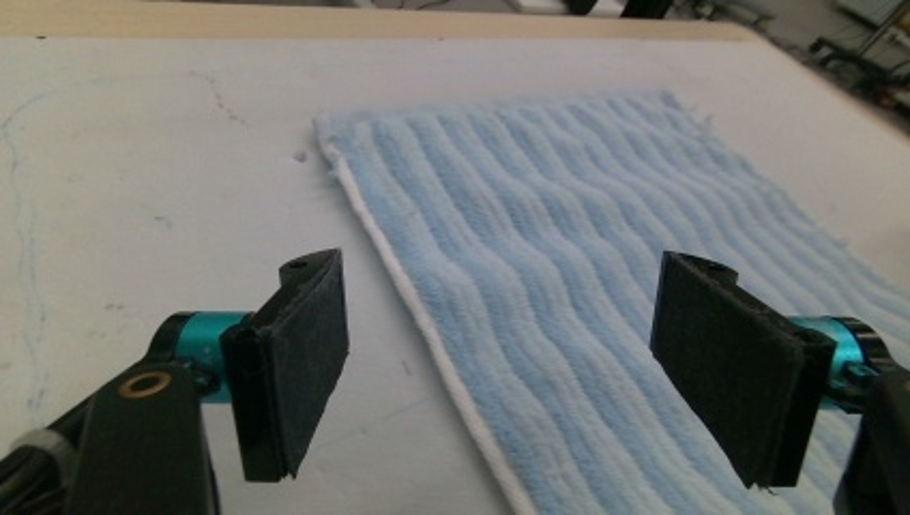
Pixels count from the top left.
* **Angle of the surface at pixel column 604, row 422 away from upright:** 88°
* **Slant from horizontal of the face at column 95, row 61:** 0°
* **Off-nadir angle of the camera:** 42°
